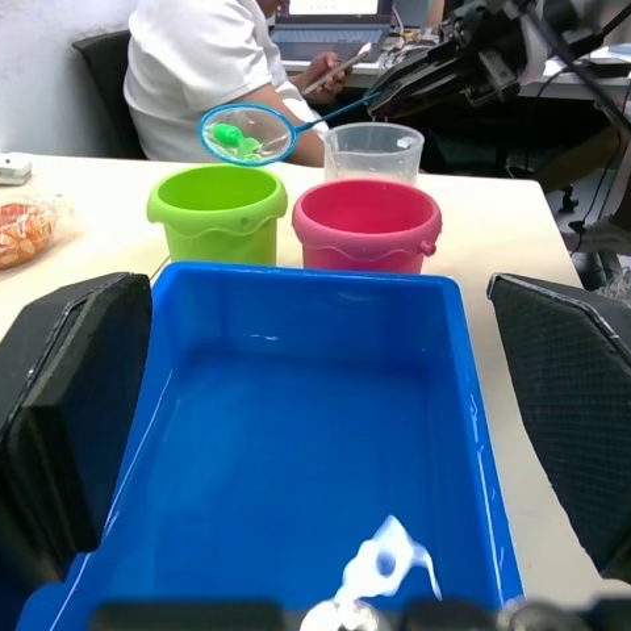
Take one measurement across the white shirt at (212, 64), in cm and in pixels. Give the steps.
True span ~ 28.5 cm
Edge pixels: (127, 100), (273, 40)
Span in pixels = sqrt((273 - 127)**2 + (100 - 40)**2) = 158 px
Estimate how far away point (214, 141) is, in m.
0.423
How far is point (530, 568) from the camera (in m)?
0.210
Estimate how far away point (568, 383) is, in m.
0.073
